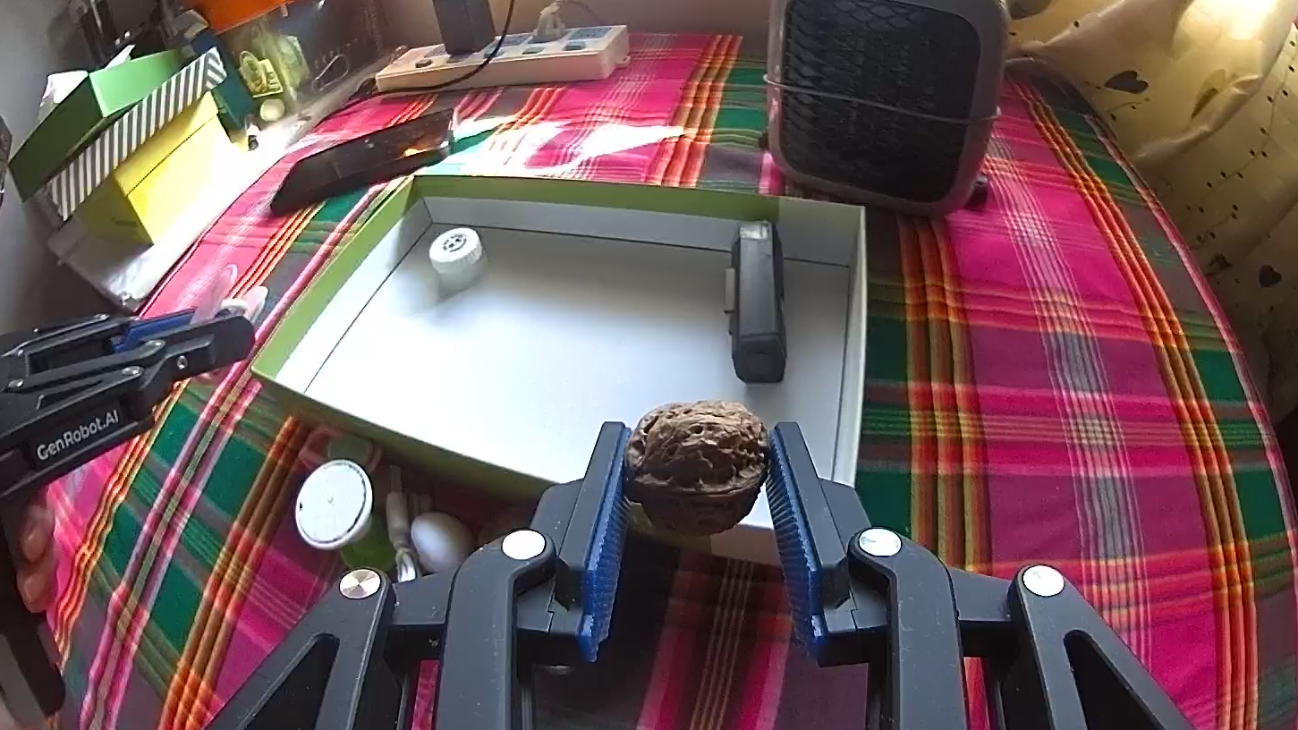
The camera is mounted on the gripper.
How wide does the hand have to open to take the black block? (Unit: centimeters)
2.1 cm

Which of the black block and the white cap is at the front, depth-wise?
the black block

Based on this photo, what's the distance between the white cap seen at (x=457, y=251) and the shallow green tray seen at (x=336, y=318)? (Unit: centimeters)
7.2 cm

